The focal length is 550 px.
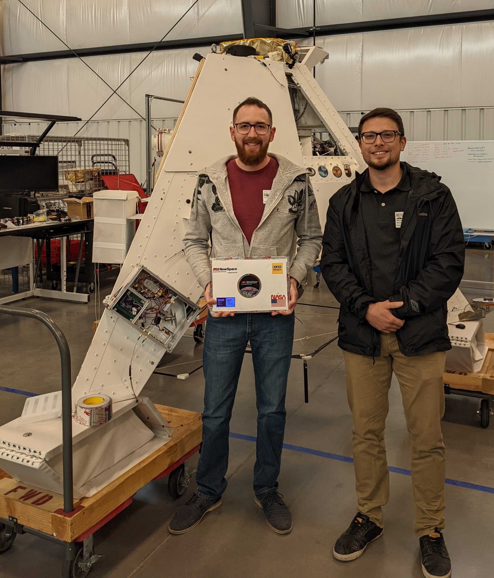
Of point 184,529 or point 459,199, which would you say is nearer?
point 184,529

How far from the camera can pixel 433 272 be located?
227 cm

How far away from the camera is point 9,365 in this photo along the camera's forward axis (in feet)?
17.1

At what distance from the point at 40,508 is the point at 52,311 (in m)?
5.11

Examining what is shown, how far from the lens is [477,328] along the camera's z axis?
13.3 ft

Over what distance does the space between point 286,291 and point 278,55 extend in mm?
2337

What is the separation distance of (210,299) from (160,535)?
122 cm

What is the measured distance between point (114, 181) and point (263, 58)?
624 centimetres

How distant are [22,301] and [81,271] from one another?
108 centimetres

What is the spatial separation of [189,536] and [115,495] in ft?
1.47

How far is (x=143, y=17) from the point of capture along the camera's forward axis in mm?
13477

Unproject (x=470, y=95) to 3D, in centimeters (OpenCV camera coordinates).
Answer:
(462, -398, 1141)

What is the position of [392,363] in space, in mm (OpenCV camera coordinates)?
(652, 333, 2480)

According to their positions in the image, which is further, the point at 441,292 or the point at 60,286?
the point at 60,286

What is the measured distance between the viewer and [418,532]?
8.16 feet

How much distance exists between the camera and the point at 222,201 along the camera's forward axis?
2.49m

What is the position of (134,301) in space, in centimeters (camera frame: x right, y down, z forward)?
(-57, 6, 282)

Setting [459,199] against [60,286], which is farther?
[459,199]

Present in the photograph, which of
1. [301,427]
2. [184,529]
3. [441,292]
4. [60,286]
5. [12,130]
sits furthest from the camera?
[12,130]

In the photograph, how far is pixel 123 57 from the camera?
45.6 ft

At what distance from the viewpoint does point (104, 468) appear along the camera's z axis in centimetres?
266

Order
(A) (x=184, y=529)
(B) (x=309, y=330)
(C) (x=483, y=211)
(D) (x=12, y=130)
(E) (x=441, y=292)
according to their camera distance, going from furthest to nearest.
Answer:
(D) (x=12, y=130)
(C) (x=483, y=211)
(B) (x=309, y=330)
(A) (x=184, y=529)
(E) (x=441, y=292)

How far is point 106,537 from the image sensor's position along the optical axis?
8.87 ft
